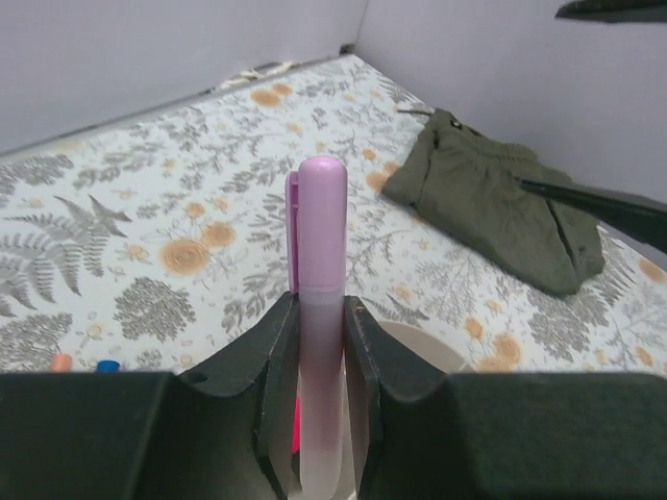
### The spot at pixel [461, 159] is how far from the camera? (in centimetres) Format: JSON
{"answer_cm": 54.1}

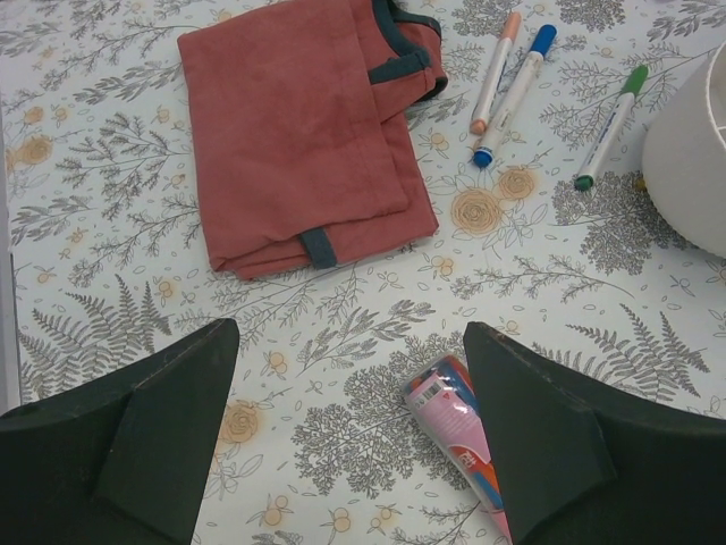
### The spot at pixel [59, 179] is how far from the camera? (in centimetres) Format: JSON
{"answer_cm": 38.7}

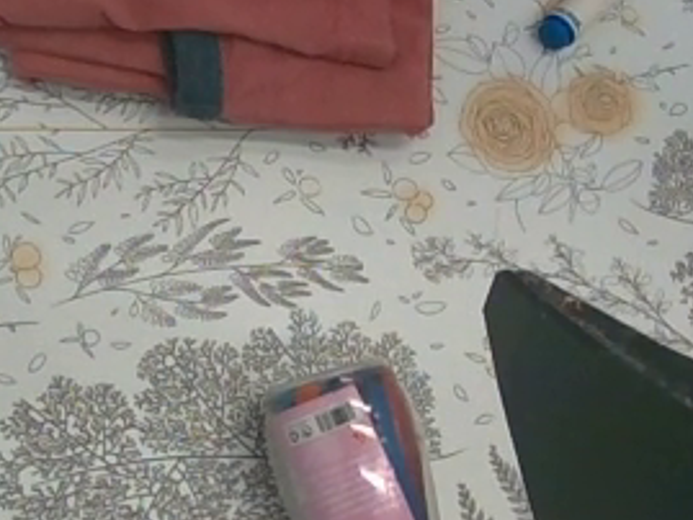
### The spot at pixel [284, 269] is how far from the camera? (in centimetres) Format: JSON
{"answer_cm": 36.9}

